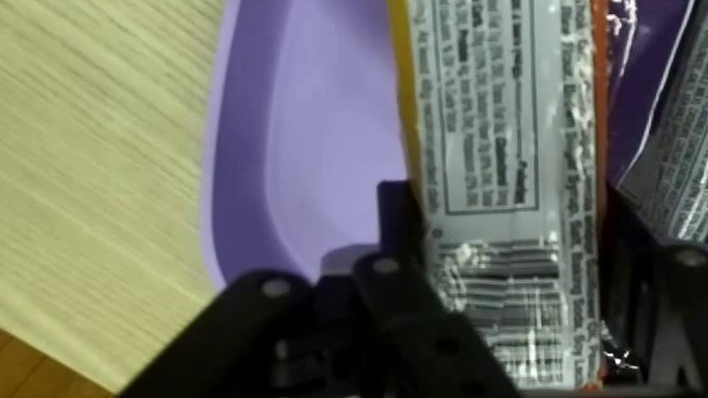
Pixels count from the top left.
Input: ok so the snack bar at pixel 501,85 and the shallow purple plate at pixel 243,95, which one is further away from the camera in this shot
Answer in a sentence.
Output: I think the shallow purple plate.
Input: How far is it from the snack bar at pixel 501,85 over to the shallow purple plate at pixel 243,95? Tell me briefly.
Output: Looks like 87 millimetres.
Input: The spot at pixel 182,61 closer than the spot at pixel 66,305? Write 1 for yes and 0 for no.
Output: 1
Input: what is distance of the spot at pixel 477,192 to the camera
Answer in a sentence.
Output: I'd estimate 149 millimetres.
